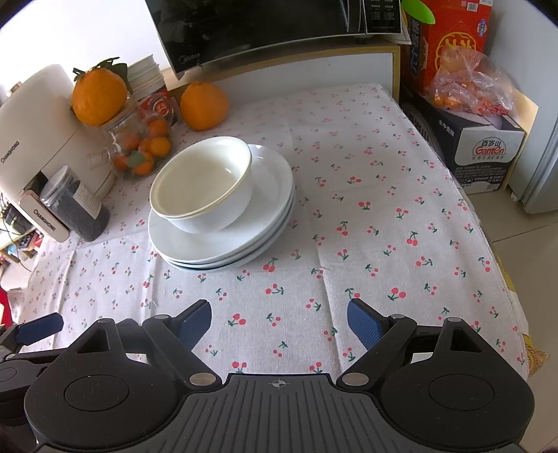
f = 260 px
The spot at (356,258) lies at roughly 0.250 meters from the camera.
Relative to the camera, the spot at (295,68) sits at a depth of 0.451 meters.
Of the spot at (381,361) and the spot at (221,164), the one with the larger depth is the spot at (221,164).
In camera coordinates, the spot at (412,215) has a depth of 0.263 meters.
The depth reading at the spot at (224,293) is 0.257 meters.
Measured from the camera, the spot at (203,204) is 0.280 meters away.
